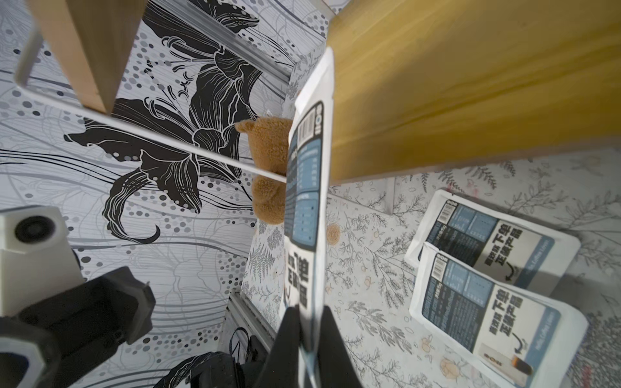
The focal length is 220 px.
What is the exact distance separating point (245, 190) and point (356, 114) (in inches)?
24.10

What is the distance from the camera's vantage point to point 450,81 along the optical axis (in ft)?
0.444

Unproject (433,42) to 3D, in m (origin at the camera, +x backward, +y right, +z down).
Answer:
(-0.150, 0.087, -0.098)

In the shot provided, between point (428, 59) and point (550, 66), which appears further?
point (428, 59)

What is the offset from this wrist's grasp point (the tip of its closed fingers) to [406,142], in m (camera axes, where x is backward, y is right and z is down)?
(-0.055, 0.068, -0.084)

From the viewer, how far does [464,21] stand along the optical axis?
0.136 m

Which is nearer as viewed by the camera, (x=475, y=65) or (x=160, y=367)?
(x=475, y=65)

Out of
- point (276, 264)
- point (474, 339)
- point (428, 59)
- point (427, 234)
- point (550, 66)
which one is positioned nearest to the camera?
point (550, 66)

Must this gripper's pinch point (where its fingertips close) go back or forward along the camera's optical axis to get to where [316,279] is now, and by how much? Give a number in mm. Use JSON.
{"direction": "back", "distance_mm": 21}

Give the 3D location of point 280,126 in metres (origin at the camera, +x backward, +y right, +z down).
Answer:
(-0.480, -0.059, -0.140)

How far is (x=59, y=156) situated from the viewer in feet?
1.602

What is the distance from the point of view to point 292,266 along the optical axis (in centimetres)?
9.4

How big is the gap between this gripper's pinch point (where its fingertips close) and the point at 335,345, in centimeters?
2.7

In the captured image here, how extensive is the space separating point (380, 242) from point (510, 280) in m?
0.150

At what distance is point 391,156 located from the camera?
15.7 cm

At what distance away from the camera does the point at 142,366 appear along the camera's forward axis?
60.6 centimetres

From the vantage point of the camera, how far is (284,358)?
65mm

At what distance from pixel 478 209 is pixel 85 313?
1.290 feet

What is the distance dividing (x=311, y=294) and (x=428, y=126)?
125 mm

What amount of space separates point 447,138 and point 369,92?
8.2 centimetres

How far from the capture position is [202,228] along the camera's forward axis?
26.60 inches

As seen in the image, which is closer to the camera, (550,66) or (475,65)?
(550,66)

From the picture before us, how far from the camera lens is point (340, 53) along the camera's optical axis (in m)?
0.233

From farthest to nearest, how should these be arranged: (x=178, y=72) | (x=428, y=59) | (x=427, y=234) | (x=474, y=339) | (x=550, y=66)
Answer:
(x=178, y=72)
(x=427, y=234)
(x=474, y=339)
(x=428, y=59)
(x=550, y=66)

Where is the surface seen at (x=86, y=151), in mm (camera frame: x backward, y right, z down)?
(-513, -523, -94)

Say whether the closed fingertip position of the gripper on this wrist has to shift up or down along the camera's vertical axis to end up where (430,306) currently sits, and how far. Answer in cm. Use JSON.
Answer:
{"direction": "down", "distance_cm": 6.9}

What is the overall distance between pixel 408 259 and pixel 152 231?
0.645 m
